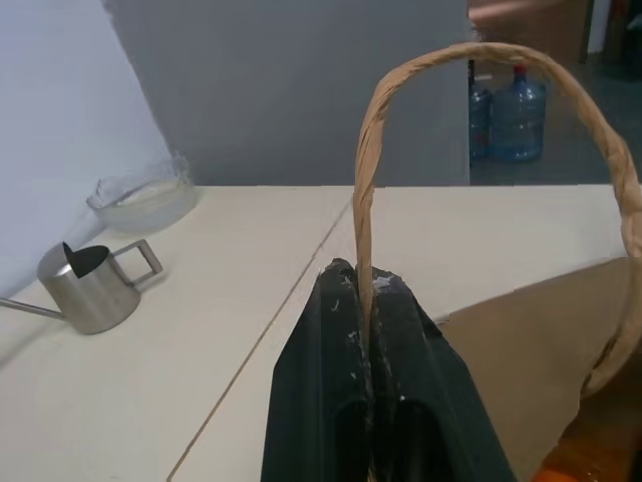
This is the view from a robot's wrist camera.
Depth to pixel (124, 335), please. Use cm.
40.8
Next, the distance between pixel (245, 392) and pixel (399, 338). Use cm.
28.0
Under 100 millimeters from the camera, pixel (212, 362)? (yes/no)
No.
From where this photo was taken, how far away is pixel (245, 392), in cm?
31.5
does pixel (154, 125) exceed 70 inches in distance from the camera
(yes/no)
No.
